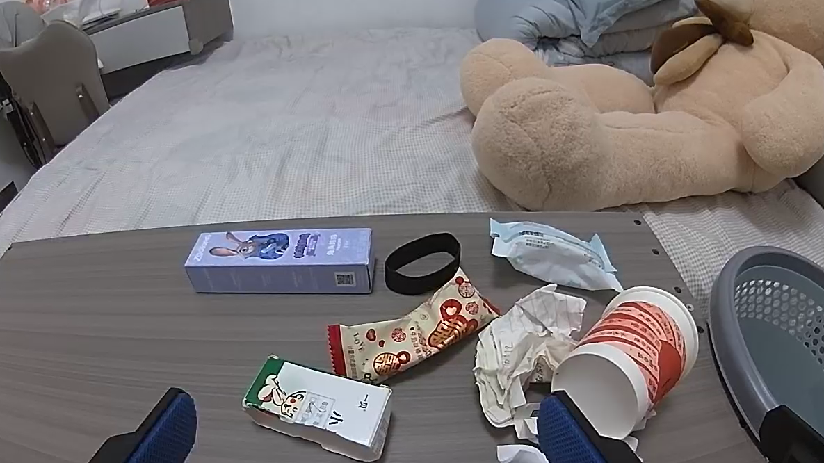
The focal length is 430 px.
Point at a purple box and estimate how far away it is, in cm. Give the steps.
Pixel: (280, 261)
Opposite edges: (279, 229), (279, 293)
Apparent size = 293 − 229 = 64 px
True size ≈ 5.2 cm
Distance from the camera = focal length × true size / apparent size = 430 × 5.2 / 64 = 34.9 cm
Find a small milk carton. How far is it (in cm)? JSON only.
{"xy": [322, 409], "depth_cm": 22.8}
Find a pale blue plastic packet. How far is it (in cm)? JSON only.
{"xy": [547, 245], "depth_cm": 30.3}
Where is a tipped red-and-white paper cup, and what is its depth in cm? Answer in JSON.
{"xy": [632, 356], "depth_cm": 17.2}
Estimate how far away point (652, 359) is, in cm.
17.4
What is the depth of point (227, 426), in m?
0.251
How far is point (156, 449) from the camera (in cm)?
8.3
